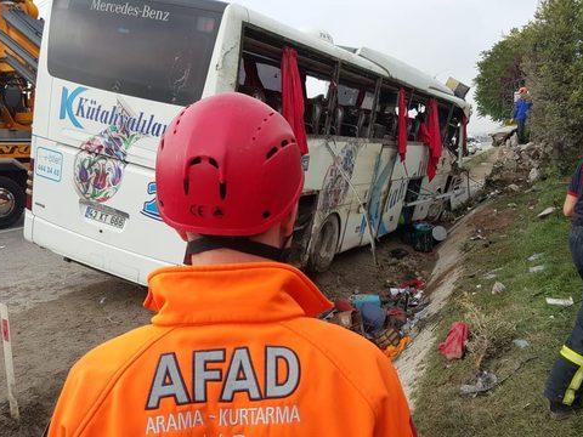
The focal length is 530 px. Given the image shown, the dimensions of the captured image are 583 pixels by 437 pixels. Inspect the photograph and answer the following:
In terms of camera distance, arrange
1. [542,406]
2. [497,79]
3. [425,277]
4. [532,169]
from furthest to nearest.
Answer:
[497,79] → [532,169] → [425,277] → [542,406]

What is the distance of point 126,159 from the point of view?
531 cm

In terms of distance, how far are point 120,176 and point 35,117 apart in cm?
139

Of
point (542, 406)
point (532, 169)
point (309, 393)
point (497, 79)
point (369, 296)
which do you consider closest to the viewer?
point (309, 393)

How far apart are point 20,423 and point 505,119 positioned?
1153 inches

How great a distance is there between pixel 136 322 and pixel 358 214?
3761 millimetres

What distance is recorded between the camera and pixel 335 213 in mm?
7263

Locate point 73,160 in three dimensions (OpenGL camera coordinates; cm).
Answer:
(-224, 60, -560)

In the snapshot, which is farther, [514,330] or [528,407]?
[514,330]

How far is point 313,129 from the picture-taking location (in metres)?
6.58

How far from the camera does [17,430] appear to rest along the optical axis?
146 inches

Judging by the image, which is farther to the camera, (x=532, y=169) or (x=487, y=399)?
(x=532, y=169)

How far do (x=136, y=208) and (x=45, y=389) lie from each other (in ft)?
6.05

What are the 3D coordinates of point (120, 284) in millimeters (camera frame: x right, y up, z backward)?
(-2115, -823, -6720)

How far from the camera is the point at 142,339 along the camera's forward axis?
1.06 meters

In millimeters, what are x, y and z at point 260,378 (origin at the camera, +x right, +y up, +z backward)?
(-58, -304, -1013)

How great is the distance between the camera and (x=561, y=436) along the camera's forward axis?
3.03 m

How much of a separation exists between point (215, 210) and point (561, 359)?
2772mm

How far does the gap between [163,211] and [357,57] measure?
620 cm

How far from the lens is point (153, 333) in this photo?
3.50ft

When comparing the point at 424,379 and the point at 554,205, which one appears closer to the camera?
the point at 424,379

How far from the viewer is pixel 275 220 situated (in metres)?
1.25

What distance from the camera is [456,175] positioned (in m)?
12.4
